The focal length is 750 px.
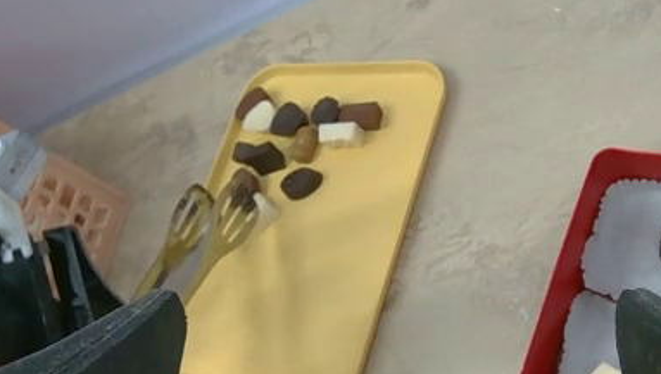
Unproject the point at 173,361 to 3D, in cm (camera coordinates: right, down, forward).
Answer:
(-3.0, 3.4, 14.7)

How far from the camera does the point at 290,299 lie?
0.608 meters

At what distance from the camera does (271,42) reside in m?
0.772

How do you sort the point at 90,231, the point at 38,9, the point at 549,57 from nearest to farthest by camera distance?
the point at 549,57, the point at 90,231, the point at 38,9

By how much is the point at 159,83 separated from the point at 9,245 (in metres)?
0.421

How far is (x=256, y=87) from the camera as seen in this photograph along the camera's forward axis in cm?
72.6

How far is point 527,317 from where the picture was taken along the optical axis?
0.495 meters

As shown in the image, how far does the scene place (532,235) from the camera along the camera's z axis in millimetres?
520

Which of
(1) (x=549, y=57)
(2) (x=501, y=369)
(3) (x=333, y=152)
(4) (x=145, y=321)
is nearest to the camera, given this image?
(4) (x=145, y=321)

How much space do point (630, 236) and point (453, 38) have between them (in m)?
0.255

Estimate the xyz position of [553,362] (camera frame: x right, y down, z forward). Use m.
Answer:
(0.138, 0.109, 0.446)

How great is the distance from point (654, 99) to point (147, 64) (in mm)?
566

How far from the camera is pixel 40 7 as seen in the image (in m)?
0.819

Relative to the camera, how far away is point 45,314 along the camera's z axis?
1.452 feet

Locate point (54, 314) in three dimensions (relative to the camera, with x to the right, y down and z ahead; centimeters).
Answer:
(-15.9, 7.5, 44.8)

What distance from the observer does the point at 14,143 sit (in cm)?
45.8

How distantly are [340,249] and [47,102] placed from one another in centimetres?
49.9

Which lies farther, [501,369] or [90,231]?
[90,231]

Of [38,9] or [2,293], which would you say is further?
[38,9]

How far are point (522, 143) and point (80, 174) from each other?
16.45 inches

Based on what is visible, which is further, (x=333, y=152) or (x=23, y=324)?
(x=333, y=152)

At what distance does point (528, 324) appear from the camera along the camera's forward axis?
492mm

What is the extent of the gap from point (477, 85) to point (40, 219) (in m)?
0.403
